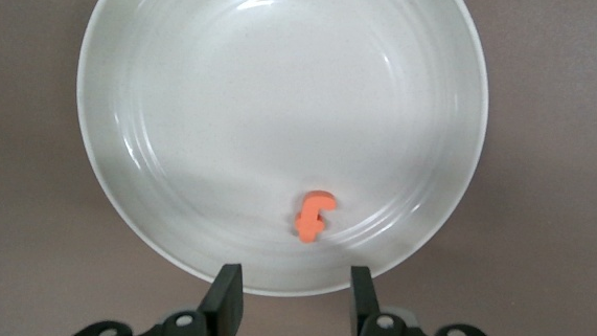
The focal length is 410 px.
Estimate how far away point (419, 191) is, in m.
0.223
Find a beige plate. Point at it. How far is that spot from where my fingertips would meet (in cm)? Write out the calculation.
Where the fingertips would meet: at (297, 289), depth ≈ 16.4 cm
Beige plate: at (177, 15), depth ≈ 19.8 cm
Forward = object depth - fingertip depth = 19.8 - 16.4 = 3.4 cm
Right of the fingertips ≈ -6.2 cm
Down from the fingertips ≈ -12.2 cm
Distance = √(forward² + right² + down²) = √(3.4² + (-6.2)² + (-12.2)²) = 14.1 cm
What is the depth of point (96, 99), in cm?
19.5
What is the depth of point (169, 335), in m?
0.108
